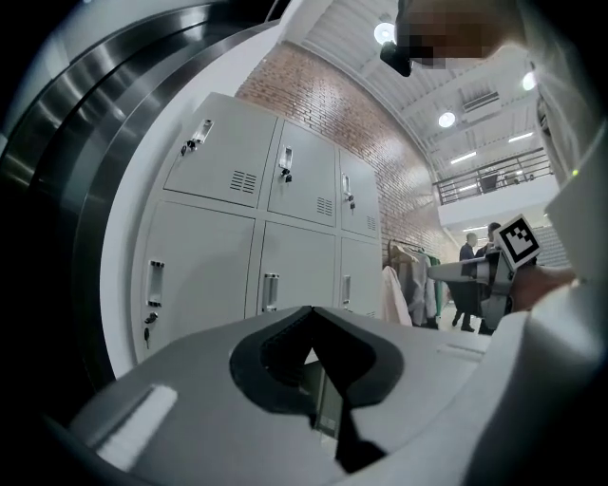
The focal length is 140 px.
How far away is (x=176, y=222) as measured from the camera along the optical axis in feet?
0.838

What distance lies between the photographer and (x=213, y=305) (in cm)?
27.6

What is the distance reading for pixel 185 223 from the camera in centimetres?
26.5

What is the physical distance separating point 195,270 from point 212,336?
11.25 inches

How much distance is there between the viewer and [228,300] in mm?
293

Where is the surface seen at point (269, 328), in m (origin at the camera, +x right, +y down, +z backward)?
(-0.019, 0.048, -0.071)

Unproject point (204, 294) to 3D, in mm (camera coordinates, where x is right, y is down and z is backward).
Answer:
(-222, 117, -271)

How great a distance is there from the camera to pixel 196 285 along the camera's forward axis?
0.266m

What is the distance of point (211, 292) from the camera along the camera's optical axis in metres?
0.278

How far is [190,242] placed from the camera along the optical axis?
268mm

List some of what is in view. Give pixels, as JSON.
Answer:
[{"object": "lockers", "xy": [257, 228]}]

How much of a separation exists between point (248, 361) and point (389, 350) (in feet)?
0.199

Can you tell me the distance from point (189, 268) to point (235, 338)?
0.979ft

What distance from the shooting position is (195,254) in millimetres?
270
